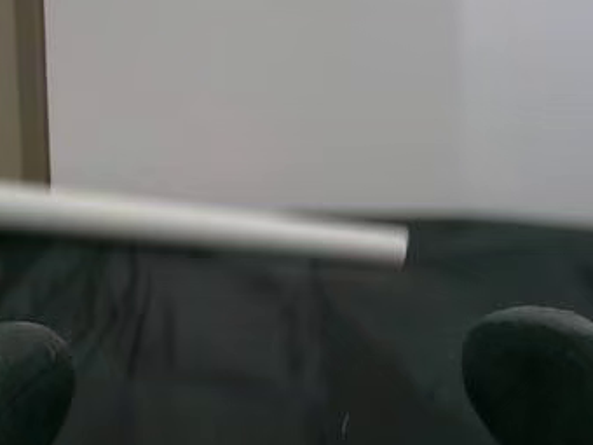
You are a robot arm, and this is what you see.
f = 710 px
Can you tell how far point column 63, row 390 is from the camera in cm? -> 9.4
Tell me: point column 154, row 325 or point column 539, row 416, which is nearer the camera? -> point column 539, row 416
I'm wondering how far point column 487, row 400 is from point column 84, row 332. Answer in cm. -> 28.4
Depth estimate for point column 84, row 332, please. Answer in cm. -> 34.8
